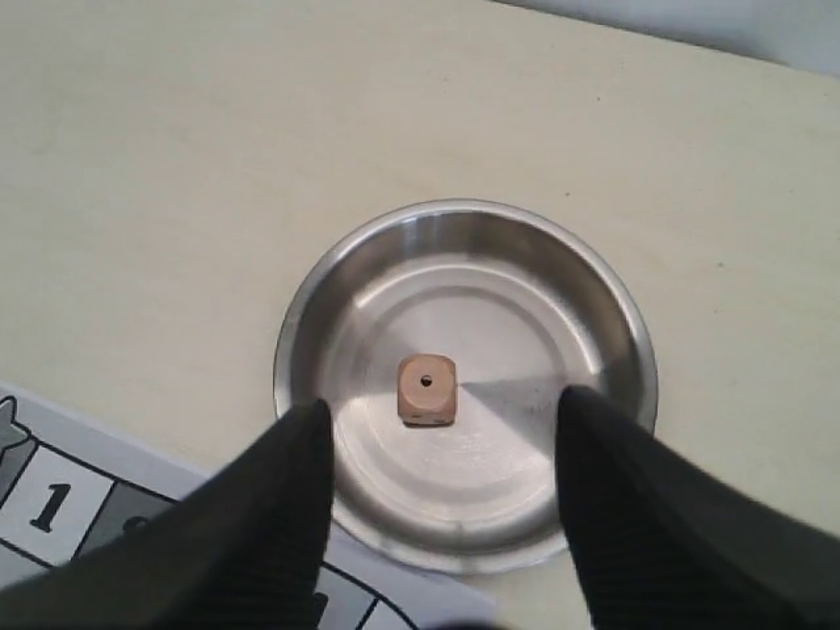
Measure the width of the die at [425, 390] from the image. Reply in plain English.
Something like 1.1 in.
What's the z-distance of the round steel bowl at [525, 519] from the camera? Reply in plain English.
Looks like 12.3 in.
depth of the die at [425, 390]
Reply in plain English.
It's roughly 12.1 in from the lens.
